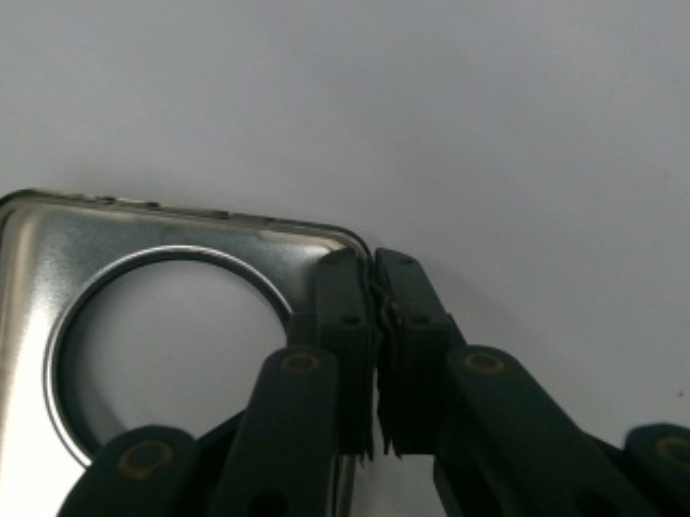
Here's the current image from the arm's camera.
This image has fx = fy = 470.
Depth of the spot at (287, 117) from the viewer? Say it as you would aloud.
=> eleven centimetres
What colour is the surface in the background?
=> The surface is a plain pale grey or white.
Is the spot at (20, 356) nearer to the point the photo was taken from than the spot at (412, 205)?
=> yep
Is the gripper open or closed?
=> Closed, or nearly closed
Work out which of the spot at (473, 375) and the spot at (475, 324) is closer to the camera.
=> the spot at (473, 375)
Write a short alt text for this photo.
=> A dark robot gripper at the edge of a shiny metal piece with a large round hole, on a plain surface.
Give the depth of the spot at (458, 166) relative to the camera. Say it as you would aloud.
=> eleven centimetres
